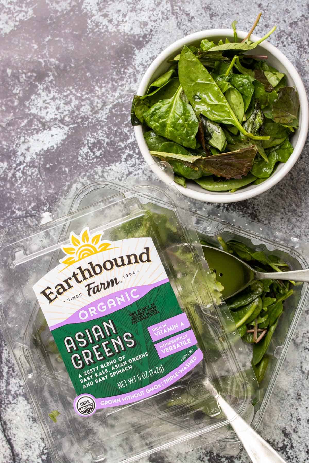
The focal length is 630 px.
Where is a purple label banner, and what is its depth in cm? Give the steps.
Position in the image: (137, 393)
Edge pixels: (76, 412), (202, 358)
Apparent size = √((202 - 76)² + (412 - 358)²) = 137 px
Real size ≈ 10.8 cm
Distance = focal length × real size / apparent size = 630 × 10.8 / 137 = 49.7 cm
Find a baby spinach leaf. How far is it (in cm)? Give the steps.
Position in the image: (205, 92)
Edge pixels: (180, 53), (250, 137)
Apparent size = √((250 - 180)² + (137 - 53)²) = 109 px
Real size ≈ 8.8 cm
Distance = focal length × real size / apparent size = 630 × 8.8 / 109 = 50.9 cm
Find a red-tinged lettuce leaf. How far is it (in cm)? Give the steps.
Position in the image: (216, 162)
Edge pixels: (150, 152), (252, 164)
Apparent size = √((252 - 150)² + (164 - 152)²) = 103 px
Real size ≈ 8.3 cm
Distance = focal length × real size / apparent size = 630 × 8.3 / 103 = 50.8 cm
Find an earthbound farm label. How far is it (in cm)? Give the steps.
Position in the image: (115, 321)
Edge pixels: (82, 230), (144, 397)
Apparent size = √((144 - 82)² + (397 - 230)²) = 178 px
Real size ≈ 13.9 cm
Distance = focal length × real size / apparent size = 630 × 13.9 / 178 = 49.2 cm
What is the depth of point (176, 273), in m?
0.518
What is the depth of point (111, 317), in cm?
49.5
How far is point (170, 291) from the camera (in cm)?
49.9
